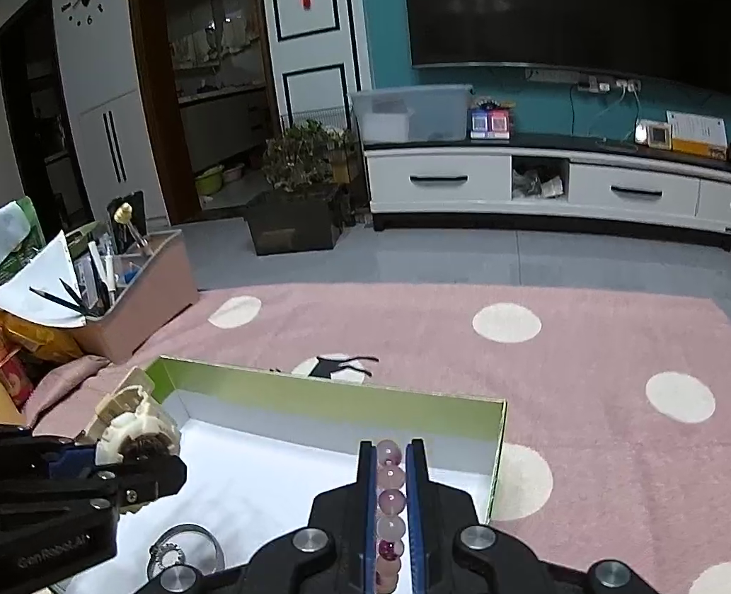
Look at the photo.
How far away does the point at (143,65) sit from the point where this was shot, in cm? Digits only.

211.3

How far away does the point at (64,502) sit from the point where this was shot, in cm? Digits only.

10.0

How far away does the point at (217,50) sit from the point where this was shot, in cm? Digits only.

352.5

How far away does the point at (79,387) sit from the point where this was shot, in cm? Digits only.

43.5

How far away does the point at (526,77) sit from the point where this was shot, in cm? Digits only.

168.7

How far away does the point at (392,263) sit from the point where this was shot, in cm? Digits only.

164.8

